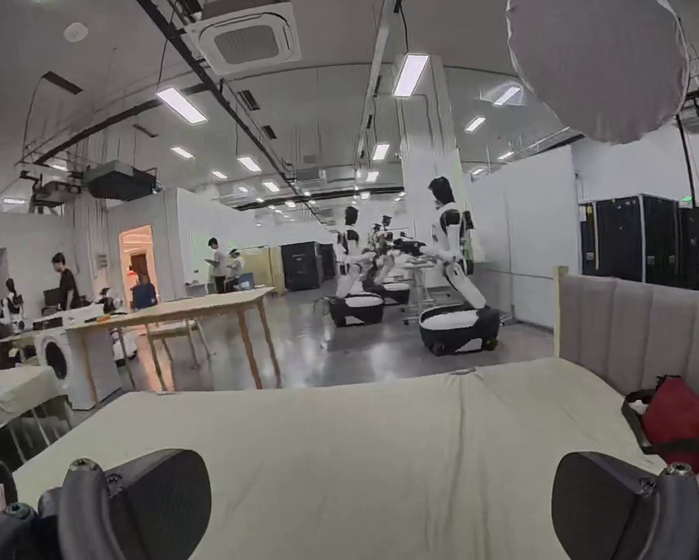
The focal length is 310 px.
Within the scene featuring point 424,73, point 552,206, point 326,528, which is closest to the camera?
point 326,528

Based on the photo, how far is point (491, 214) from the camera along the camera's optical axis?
10.937ft

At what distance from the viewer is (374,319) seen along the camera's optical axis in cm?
393.1

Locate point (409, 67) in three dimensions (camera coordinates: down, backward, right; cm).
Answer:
(-286.8, -345.4, 72.2)

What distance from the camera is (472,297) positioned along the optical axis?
2516mm

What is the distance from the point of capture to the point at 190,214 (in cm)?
686.9

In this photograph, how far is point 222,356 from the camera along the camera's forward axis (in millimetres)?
3337

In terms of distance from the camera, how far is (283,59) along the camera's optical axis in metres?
2.862

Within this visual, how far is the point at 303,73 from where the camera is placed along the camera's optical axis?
5.661 meters

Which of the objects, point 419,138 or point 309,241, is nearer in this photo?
point 419,138

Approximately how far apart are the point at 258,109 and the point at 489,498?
27.765 ft

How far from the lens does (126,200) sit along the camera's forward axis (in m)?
6.237

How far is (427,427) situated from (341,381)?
1568 millimetres

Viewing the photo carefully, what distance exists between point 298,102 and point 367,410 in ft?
25.550

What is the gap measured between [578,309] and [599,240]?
364.9 centimetres

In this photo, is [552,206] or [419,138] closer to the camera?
[552,206]

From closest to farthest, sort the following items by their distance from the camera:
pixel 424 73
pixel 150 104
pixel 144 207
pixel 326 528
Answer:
1. pixel 326 528
2. pixel 150 104
3. pixel 424 73
4. pixel 144 207

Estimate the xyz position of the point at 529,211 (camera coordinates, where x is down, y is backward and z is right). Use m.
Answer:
(-0.729, -2.675, 1.778)

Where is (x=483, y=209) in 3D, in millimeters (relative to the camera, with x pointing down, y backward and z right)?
(-901, -3497, 1637)

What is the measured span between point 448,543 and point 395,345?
2.676m

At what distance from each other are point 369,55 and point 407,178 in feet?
8.852

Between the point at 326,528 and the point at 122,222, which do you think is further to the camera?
the point at 122,222

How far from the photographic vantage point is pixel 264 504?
51.3cm
